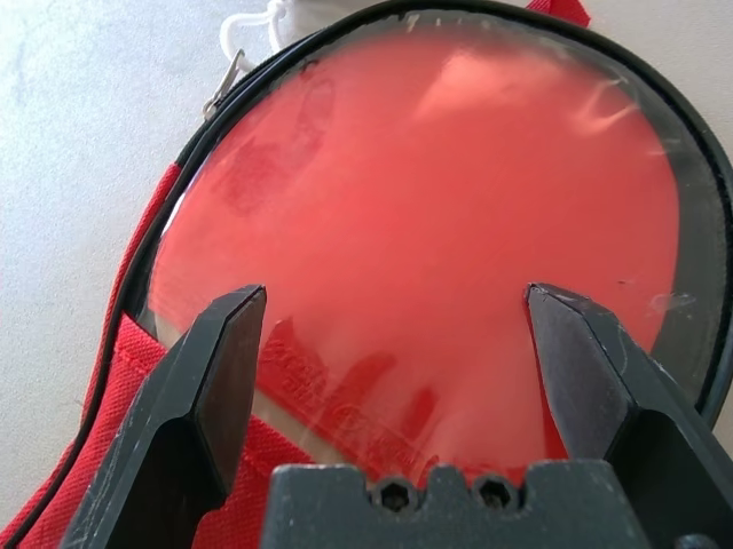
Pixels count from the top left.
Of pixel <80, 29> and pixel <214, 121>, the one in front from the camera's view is pixel <214, 121>.
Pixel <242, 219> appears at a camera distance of 155 millimetres.
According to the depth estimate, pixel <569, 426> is 96 millimetres from the camera.
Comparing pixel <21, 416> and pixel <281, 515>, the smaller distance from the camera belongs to pixel <281, 515>.
